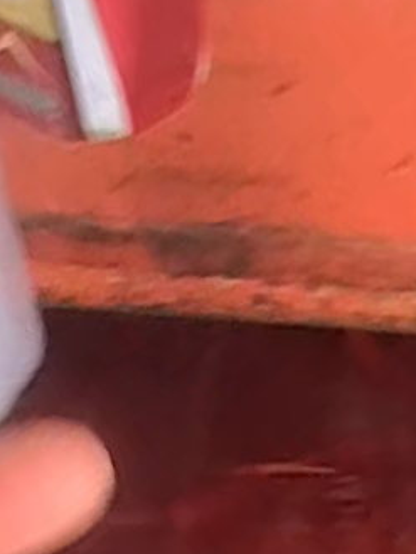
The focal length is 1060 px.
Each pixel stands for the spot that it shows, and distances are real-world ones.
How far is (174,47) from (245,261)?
0.410 feet

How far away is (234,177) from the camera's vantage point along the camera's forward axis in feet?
1.377

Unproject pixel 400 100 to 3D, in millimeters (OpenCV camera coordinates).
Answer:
(70, -65, 393)

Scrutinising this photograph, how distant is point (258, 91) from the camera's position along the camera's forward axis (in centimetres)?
39.5

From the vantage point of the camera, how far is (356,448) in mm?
524

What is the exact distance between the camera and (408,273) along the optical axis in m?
0.428

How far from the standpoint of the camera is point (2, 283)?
1.168ft

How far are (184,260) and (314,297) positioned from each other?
0.178ft

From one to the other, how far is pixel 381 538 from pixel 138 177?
0.200m

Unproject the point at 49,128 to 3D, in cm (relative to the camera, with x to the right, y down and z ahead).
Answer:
(-4.8, -4.5, 32.1)

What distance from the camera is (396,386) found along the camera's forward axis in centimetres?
55.5

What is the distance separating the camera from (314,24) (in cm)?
37.7

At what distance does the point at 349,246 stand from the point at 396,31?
3.62 inches

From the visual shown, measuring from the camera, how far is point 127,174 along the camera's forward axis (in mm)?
421

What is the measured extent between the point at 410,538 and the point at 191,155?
0.205m

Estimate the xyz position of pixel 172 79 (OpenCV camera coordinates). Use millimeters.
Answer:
(-11, -62, 334)

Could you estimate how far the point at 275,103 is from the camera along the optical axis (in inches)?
15.63
